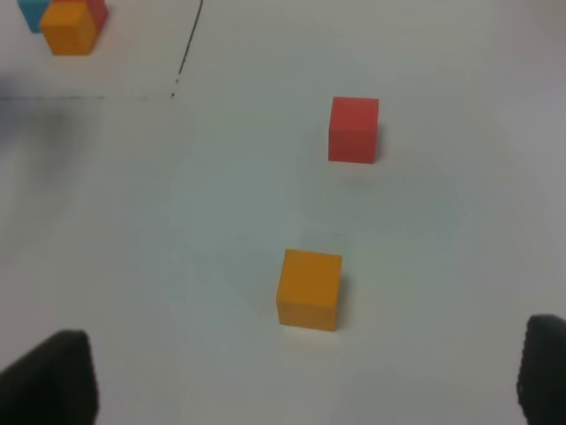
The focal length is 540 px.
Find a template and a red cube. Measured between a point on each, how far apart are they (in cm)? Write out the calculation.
Template: at (66, 21), depth: about 54.0 cm
Red cube: at (354, 130), depth: about 44.5 cm
Offset across the image: about 29.9 cm
Depth offset = 54.0 - 44.5 = 9.5 cm
Distance = sqrt(offset across the image^2 + depth offset^2) = sqrt(29.9^2 + 9.5^2) = 31.4 cm
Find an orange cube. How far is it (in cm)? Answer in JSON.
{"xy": [309, 289], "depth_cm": 35.6}
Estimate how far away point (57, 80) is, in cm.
54.2
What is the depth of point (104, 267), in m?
0.408
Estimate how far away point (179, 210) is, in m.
0.442
